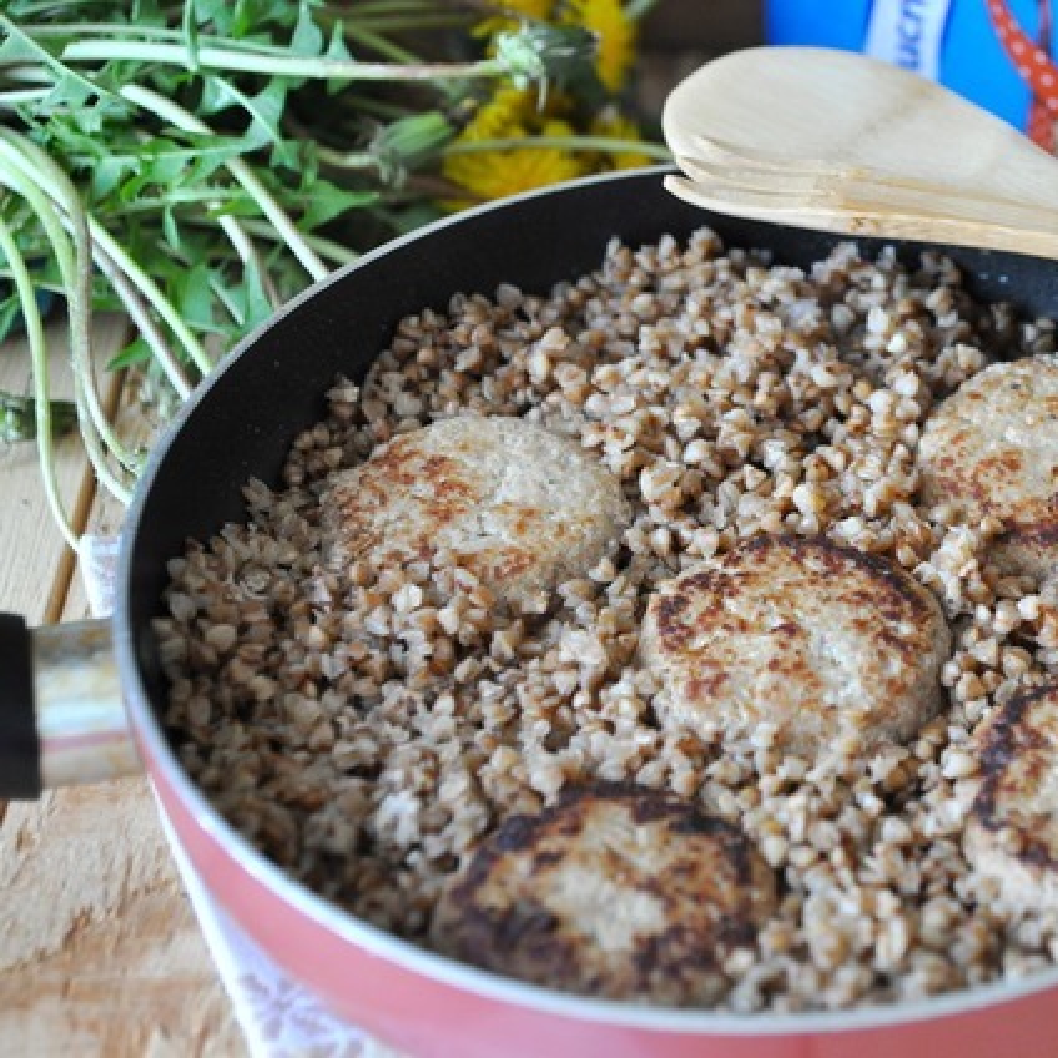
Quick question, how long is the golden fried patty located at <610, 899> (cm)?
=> 6.2 cm
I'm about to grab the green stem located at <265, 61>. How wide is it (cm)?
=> 0.4 cm
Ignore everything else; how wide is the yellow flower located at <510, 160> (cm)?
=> 3.7 cm
